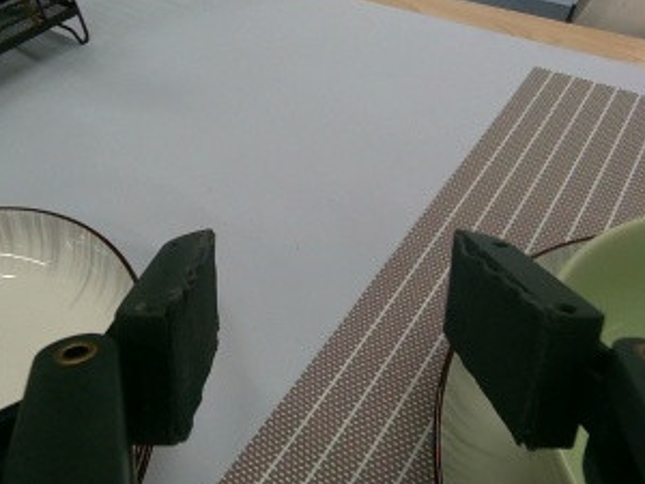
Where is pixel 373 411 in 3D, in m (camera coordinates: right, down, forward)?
(0.019, 0.064, 0.178)

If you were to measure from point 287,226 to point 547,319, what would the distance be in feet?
0.57

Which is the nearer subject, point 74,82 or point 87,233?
point 87,233

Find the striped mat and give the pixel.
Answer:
[437, 304]

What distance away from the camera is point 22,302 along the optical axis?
19.4 cm

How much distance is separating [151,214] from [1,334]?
9.1 cm

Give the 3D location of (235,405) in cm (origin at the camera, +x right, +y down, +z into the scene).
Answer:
(-3.4, 6.4, 18.0)

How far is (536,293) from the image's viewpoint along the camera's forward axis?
75 mm

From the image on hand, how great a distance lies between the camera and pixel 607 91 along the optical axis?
29.9 centimetres

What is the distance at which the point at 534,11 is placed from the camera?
5.211 feet

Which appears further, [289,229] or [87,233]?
[289,229]

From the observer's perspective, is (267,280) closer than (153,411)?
No

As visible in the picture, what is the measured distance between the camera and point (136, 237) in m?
0.23

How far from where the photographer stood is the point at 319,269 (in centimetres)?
22.0

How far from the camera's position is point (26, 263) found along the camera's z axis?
0.20 metres

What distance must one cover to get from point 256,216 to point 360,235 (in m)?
0.05

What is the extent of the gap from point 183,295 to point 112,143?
0.25m

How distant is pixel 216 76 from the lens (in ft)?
1.07
